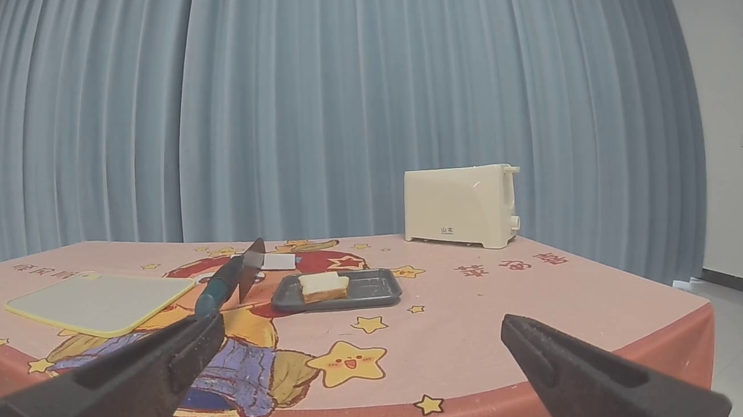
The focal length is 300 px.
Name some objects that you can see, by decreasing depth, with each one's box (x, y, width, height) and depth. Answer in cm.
cream toaster: [405, 164, 115, 85], 55.3 cm
black tray: [271, 268, 131, 44], 38.4 cm
bread slice: [299, 271, 51, 33], 33.4 cm

